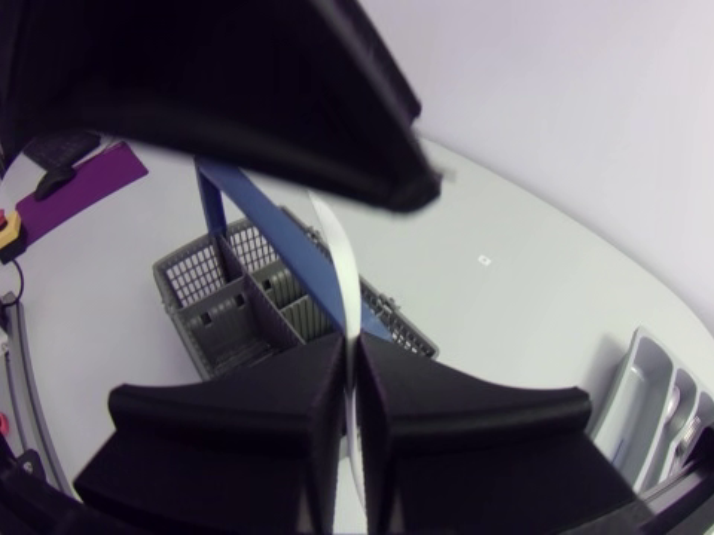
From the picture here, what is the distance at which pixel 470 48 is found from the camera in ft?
1.809

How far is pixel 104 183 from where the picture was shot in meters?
0.555

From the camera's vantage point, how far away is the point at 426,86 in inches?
26.66

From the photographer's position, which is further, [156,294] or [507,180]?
[507,180]

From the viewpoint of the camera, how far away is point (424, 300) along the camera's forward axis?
0.422 meters

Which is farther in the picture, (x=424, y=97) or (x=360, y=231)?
(x=424, y=97)

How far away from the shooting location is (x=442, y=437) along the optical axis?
0.122 ft

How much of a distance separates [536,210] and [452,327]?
1.143 feet

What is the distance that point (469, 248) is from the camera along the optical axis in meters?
0.494

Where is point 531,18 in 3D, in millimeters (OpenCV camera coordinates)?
(322, -449, 429)

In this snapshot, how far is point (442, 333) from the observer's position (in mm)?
389

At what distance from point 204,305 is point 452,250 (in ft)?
1.167

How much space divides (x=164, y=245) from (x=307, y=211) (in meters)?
0.232

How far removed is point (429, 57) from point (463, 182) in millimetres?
296

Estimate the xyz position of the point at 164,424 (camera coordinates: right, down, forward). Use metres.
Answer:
(-0.026, 0.021, 0.037)

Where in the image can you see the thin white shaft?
(336,254)

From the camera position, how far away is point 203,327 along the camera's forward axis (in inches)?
10.97

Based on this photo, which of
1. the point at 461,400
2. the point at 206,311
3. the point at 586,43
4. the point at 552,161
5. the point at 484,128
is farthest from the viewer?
the point at 484,128
